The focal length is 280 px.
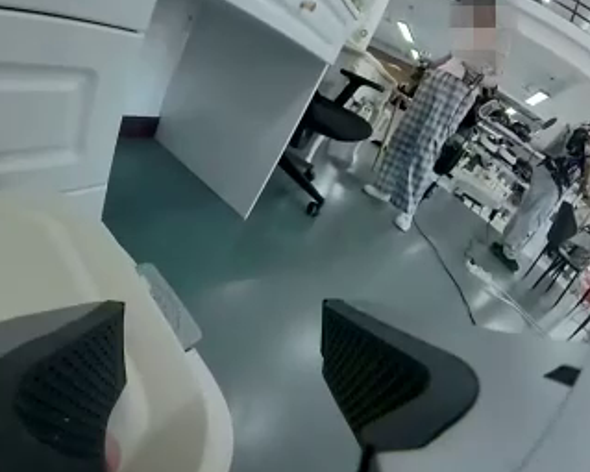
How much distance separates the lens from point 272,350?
753 mm

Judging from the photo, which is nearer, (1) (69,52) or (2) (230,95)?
(1) (69,52)

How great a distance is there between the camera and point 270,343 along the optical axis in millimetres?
764

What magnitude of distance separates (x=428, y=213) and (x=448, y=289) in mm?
1048

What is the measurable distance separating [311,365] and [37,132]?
0.809 meters

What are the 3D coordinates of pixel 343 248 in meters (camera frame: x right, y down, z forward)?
(0.216, 0.060, 1.297)

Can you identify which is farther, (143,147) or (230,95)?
(143,147)

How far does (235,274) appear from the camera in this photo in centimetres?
86.0

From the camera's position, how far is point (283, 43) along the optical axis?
74.5cm

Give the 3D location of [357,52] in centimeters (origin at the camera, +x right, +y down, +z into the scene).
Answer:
(38.8, -96.2, 131.4)

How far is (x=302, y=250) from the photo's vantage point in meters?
1.127

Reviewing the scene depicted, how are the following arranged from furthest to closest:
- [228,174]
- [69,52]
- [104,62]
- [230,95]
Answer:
[228,174], [230,95], [104,62], [69,52]

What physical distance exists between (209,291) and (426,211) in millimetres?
2183

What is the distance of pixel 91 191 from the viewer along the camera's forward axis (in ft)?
1.109

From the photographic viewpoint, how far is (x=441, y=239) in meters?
2.047

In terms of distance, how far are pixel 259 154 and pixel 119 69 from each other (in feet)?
2.321

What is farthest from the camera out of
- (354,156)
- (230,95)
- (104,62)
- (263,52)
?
(354,156)

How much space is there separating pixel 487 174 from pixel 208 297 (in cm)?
477.8

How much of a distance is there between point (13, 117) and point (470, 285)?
209.1cm

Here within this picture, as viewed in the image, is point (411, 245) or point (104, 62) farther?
point (411, 245)

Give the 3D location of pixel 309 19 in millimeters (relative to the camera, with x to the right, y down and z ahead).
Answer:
(53, -449, 481)

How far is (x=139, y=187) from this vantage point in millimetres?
872

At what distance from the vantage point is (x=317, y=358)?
2.662 feet
